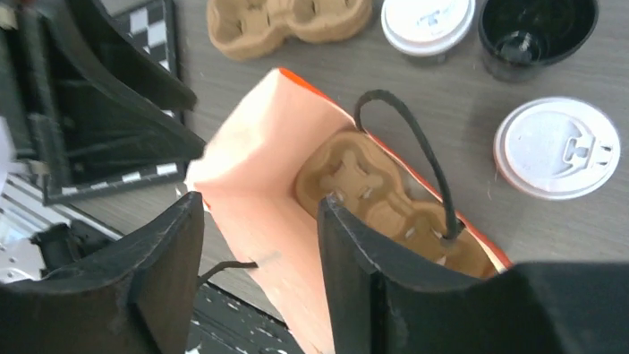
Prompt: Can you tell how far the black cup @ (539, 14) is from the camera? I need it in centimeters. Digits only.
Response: 39.1

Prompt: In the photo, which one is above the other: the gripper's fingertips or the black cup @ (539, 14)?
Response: the black cup @ (539, 14)

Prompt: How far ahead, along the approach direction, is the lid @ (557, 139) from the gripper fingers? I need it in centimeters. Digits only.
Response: 13.5

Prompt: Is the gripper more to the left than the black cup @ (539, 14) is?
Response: yes

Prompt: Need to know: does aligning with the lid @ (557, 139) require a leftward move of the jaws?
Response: no

